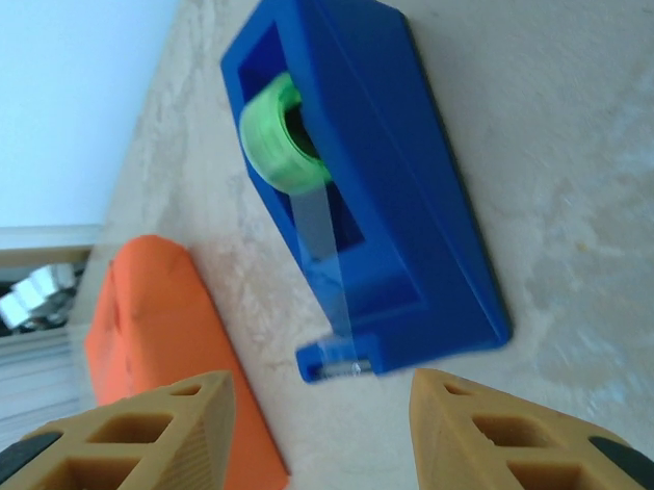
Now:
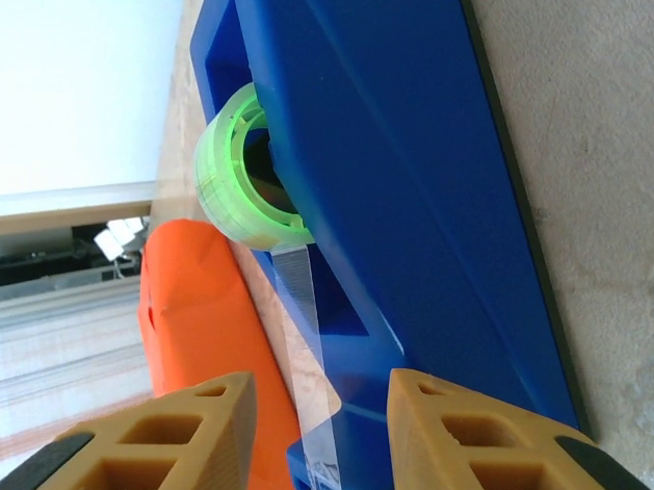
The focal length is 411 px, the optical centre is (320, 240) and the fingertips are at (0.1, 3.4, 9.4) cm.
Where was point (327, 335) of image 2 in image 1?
[343, 253]
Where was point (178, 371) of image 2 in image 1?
[148, 374]
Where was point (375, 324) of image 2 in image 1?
[376, 232]
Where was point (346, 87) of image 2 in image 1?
[351, 80]
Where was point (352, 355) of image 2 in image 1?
[363, 262]
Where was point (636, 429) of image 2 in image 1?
[538, 308]
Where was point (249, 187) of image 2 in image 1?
[289, 138]
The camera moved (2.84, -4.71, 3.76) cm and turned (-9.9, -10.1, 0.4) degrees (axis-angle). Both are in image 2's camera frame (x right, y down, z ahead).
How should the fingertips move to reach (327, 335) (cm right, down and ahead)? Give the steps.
In image 1: (343, 253)
Lens distortion: small
Corrected for the turn = (343, 253) rotated by (9.9, 10.1, -0.4) degrees = (418, 180)
Parallax in y = 180 - 335 = -155 px
Pixels from centre = 180 - 240 = -60 px
Depth = (focal length × move down - pixels from centre × move ahead) / parallax = (411 × (-4.71) - (-60) × 3.76) / (-155) = (-1935.81 - (-225.6)) / (-155) = -1710.21 / (-155) = 11.0 cm
Right of the camera = (x - centre x) × depth / focal length = (327 - 320) × 11.0 / 411 = 0.2 cm
Down from the camera = (y - centre y) × depth / focal length = (335 - 240) × 11.0 / 411 = 2.5 cm
Offset = (right, down, depth) - fingertips = (0.2, 2.5, 11.0) - (0.1, 3.4, 9.4) = (0.1, -0.9, 1.6) cm
Would the fingertips close on that exact spot? no
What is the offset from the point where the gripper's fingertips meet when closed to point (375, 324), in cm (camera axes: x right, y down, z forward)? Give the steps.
In image 1: (376, 232)
Lens distortion: small
Corrected for the turn = (376, 232) rotated by (9.9, 10.1, -0.4) degrees = (454, 157)
Parallax in y = 157 - 324 = -167 px
Pixels from centre = 157 - 240 = -83 px
Depth = (focal length × move down - pixels from centre × move ahead) / parallax = (411 × (-4.71) - (-83) × 3.76) / (-167) = (-1935.81 - (-312.08)) / (-167) = -1623.73 / (-167) = 9.7 cm
Right of the camera = (x - centre x) × depth / focal length = (375 - 320) × 9.7 / 411 = 1.3 cm
Down from the camera = (y - centre y) × depth / focal length = (324 - 240) × 9.7 / 411 = 2.0 cm
Offset = (right, down, depth) - fingertips = (1.3, 2.0, 9.7) - (0.1, 3.4, 9.4) = (1.2, -1.4, 0.3) cm
Would the fingertips close on that exact spot? maybe
